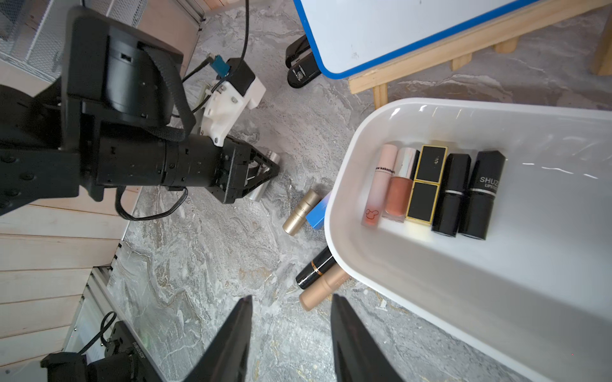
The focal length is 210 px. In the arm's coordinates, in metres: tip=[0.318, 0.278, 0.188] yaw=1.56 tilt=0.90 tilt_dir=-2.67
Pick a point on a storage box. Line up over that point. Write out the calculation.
Storage box: pixel (546, 231)
Where the gripper would land: (363, 287)
Offset right in the picture: about 0.140 m
Offset up in the picture: about 0.045 m
Picture right, in the arm's axes = (cos(yaw), sin(yaw)) = (cos(1.56), sin(1.56)) = (0.011, 1.000)
Picture up, in the arm's axes = (-sin(yaw), cos(yaw)) = (-1.000, 0.011)
Move = offset right * picture right + offset up * picture up = 0.140 * (0.011, 1.000) + 0.045 * (-1.000, 0.011) = (-0.043, 0.140) m
New position = tip + move = (0.318, 0.278) + (-0.043, 0.140) = (0.275, 0.418) m
Length of the move = sqrt((-0.043)^2 + 0.140^2) = 0.146 m
Already lined up (within 0.02 m)? 0.146 >= 0.02, so no
